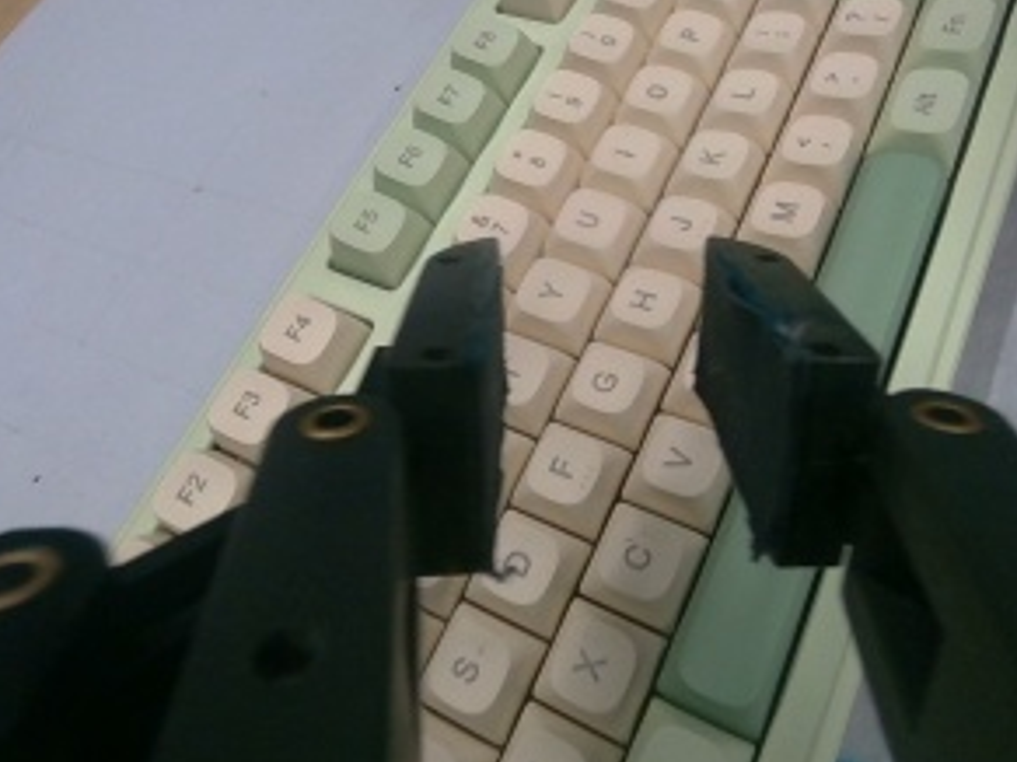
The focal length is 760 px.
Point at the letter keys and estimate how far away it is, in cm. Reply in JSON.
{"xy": [602, 368], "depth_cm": 14.7}
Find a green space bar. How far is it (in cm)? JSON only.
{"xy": [875, 228], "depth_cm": 14.9}
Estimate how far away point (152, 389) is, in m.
0.212
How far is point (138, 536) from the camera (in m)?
0.146
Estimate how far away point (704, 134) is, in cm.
16.7
